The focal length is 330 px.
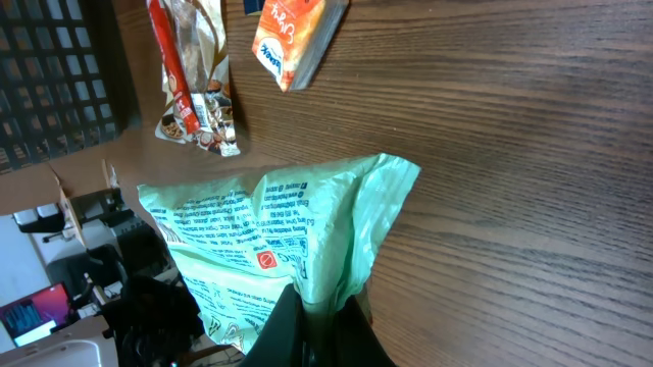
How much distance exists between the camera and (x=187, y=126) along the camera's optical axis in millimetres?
354

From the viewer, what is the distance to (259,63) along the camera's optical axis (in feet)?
0.974

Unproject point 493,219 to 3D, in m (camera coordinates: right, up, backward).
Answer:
(0.099, -0.022, -0.191)

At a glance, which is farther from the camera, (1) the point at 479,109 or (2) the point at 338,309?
(1) the point at 479,109

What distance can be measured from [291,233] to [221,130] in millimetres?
269

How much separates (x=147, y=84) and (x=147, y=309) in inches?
12.76

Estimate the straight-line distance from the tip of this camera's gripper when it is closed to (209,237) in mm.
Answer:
40

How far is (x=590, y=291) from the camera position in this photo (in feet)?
0.549

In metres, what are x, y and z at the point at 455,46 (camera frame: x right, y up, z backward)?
(0.071, 0.072, -0.176)

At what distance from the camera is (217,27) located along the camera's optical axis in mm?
311

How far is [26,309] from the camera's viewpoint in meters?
2.464

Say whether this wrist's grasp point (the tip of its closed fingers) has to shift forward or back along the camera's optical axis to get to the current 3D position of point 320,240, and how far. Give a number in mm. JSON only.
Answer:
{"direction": "back", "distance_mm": 17}

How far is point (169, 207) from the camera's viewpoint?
0.344 feet

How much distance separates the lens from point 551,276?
0.585 ft

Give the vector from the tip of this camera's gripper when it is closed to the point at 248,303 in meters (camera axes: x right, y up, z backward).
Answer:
(-0.025, -0.006, -0.016)

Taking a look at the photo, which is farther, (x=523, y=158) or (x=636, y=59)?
(x=523, y=158)

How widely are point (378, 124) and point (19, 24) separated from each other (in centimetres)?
49.9

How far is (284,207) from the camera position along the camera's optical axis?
8.5 cm

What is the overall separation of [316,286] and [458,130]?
0.483ft

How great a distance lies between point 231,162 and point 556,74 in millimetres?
325

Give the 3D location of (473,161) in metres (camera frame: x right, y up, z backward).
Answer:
(0.086, 0.012, -0.188)

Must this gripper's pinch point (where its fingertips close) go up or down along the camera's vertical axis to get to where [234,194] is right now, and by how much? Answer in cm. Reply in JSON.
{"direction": "up", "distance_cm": 3.1}

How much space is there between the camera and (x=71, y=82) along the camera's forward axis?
1.560 ft

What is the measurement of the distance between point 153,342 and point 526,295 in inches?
16.34

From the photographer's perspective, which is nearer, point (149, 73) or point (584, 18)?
point (584, 18)

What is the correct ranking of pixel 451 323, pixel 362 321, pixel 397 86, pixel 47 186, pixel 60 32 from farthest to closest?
pixel 47 186 → pixel 60 32 → pixel 451 323 → pixel 397 86 → pixel 362 321

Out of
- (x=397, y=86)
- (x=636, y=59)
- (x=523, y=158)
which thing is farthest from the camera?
(x=397, y=86)
